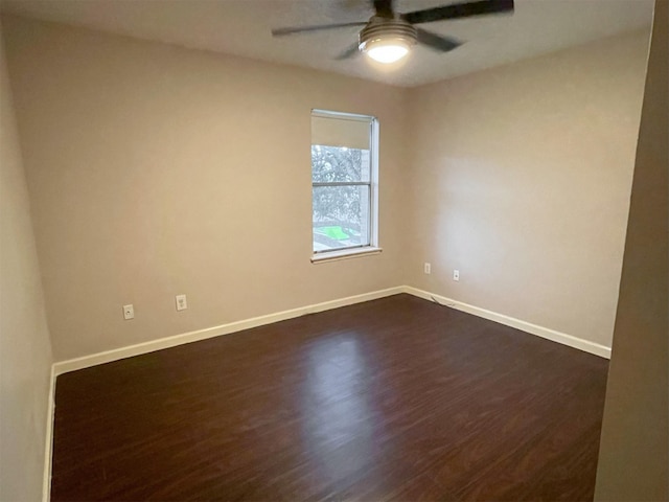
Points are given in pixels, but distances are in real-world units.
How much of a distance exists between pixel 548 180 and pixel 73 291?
373cm

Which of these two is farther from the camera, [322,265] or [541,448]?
[322,265]

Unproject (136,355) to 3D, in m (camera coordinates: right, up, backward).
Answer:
(-1.54, -0.81, -3.12)

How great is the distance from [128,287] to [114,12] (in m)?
1.83

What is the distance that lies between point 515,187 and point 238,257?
252 cm

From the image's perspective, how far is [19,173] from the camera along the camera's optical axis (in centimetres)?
233

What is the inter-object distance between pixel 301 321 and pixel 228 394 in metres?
1.35

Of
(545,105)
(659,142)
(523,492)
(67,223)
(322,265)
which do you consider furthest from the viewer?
(322,265)

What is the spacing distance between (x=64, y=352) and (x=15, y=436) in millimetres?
1837

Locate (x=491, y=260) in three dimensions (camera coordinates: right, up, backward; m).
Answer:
(1.51, -0.10, -3.84)

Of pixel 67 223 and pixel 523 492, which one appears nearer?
pixel 523 492

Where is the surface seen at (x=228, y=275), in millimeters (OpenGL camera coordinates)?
(-923, -214, -3492)

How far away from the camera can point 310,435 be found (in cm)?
215

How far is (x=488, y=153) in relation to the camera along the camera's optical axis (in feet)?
12.2

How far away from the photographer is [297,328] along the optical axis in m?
3.64

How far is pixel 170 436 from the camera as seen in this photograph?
7.04 ft

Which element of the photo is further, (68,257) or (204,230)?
(204,230)

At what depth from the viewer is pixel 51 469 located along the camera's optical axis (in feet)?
6.27

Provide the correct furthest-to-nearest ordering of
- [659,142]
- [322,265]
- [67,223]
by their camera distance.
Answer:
1. [322,265]
2. [67,223]
3. [659,142]

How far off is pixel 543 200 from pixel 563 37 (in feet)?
3.98

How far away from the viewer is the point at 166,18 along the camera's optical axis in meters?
2.47

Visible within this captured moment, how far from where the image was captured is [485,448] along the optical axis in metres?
2.05

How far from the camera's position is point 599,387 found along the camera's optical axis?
263 centimetres
